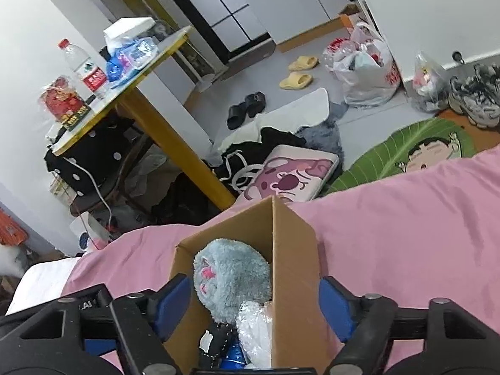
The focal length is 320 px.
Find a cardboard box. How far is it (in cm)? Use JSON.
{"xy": [302, 343], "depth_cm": 22.8}
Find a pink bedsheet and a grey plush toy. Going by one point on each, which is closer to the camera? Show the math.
Pink bedsheet: at (486, 231), depth ≈ 25.1 cm
Grey plush toy: at (231, 274), depth ≈ 32.3 cm
Compare the depths: 25.1 < 32.3
Closer to the camera: pink bedsheet
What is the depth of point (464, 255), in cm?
25.5
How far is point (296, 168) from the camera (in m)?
1.099
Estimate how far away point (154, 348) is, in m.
0.066
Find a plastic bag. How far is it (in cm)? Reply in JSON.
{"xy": [430, 82], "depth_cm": 92.5}
